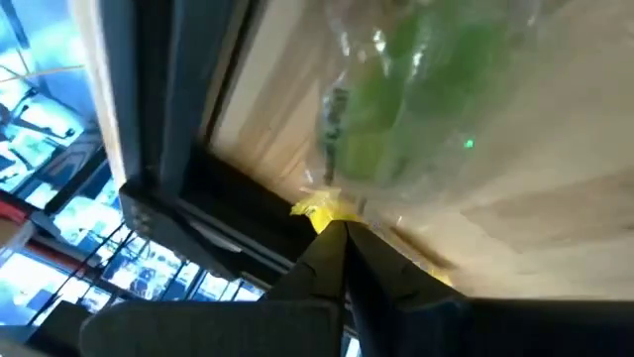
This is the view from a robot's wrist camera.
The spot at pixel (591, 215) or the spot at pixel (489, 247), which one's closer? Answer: The spot at pixel (591, 215).
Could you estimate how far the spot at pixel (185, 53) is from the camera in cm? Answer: 5.3 centimeters.
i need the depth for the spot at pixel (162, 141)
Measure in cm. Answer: 8.0 centimeters.
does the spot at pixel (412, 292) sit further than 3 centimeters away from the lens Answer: Yep.
